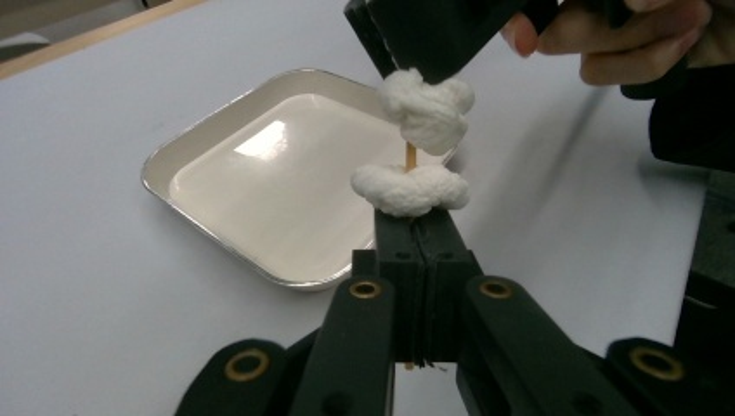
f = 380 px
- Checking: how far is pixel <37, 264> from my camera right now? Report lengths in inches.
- 7.8 inches.
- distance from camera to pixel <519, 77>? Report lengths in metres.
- 0.307 metres.
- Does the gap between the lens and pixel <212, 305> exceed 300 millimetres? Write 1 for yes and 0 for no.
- 0
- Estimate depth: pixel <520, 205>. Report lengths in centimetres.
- 21.5 centimetres.
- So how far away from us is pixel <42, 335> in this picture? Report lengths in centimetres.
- 17.1 centimetres.
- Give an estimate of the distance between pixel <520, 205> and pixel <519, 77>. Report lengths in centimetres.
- 14.5 centimetres.
